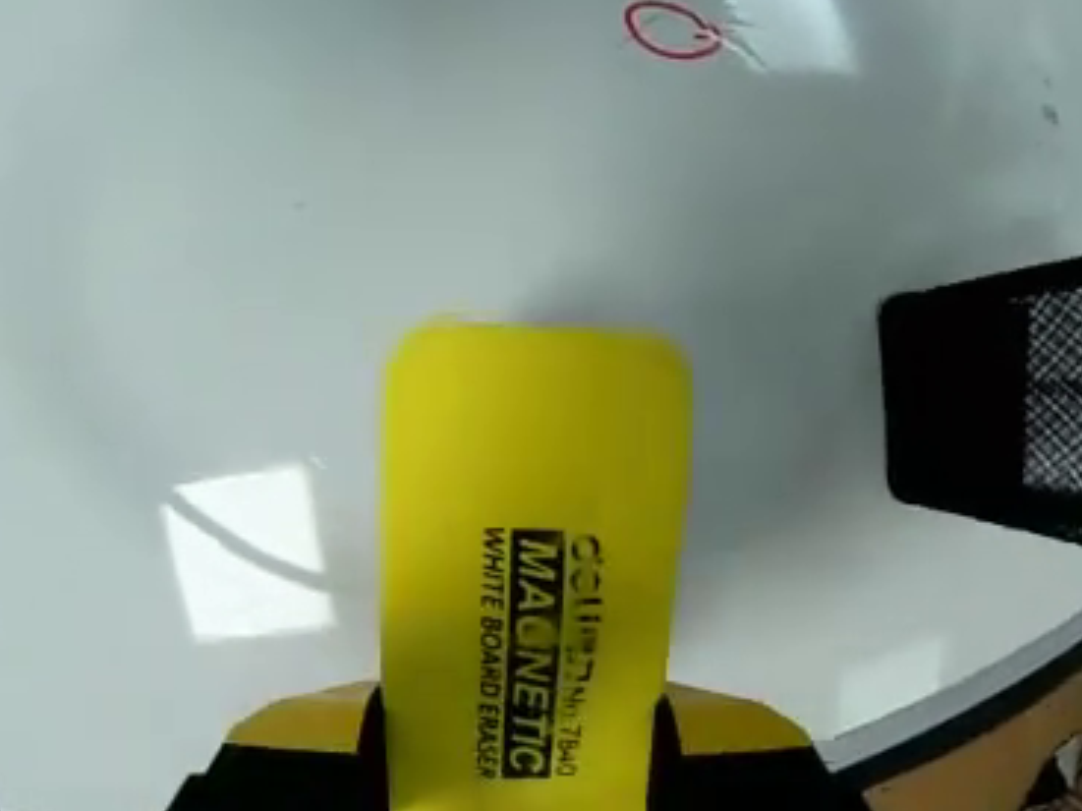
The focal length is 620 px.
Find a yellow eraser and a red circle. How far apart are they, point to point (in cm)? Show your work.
Yellow eraser: pixel (535, 455), depth ≈ 9.6 cm
Red circle: pixel (653, 4), depth ≈ 17.3 cm
Gap in the image plane ≈ 15.4 cm
Depth gap = 17.3 - 9.6 = 7.7 cm
Straight-line distance = √(gap in the image plane² + depth gap²) = √(15.4² + 7.7²) = 17.2 cm
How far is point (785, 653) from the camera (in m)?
0.186
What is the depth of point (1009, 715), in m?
0.202
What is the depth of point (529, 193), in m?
0.173
